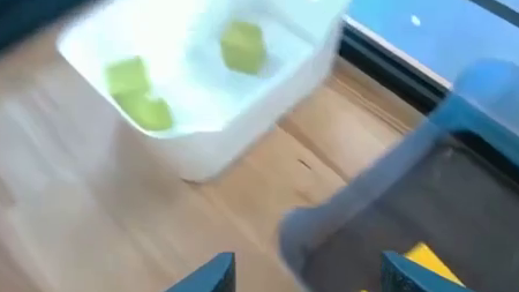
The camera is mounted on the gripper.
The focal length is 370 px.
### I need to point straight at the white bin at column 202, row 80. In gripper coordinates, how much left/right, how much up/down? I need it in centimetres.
left: 8.1 cm, up: 4.0 cm

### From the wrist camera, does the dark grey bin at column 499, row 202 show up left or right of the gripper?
right

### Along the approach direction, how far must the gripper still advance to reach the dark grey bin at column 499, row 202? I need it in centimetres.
17.9 cm

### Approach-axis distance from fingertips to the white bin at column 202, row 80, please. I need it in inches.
11.1 in

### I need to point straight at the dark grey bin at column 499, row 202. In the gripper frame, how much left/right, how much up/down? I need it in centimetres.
right: 16.6 cm, down: 4.7 cm

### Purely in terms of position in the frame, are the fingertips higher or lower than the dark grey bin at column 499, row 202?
lower

